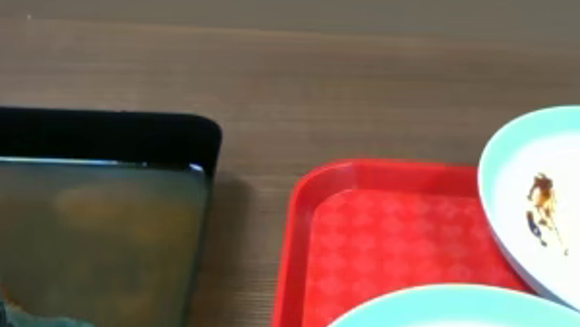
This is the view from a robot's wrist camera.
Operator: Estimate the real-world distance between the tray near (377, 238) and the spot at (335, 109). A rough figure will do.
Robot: It comes to 0.15 m.
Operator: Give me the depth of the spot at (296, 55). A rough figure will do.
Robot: The spot at (296, 55) sits about 0.56 m away.
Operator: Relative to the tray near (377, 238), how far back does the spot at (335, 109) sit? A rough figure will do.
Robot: 0.13 m farther.
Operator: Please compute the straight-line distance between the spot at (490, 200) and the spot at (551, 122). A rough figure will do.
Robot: I get 0.09 m.
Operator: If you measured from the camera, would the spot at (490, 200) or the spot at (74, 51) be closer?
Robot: That's the spot at (490, 200).
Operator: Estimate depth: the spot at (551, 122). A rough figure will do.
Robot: Close to 0.41 m.
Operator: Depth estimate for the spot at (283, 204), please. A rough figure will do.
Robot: That's 0.39 m.
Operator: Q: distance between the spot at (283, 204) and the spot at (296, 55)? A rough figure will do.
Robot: It's about 0.21 m.
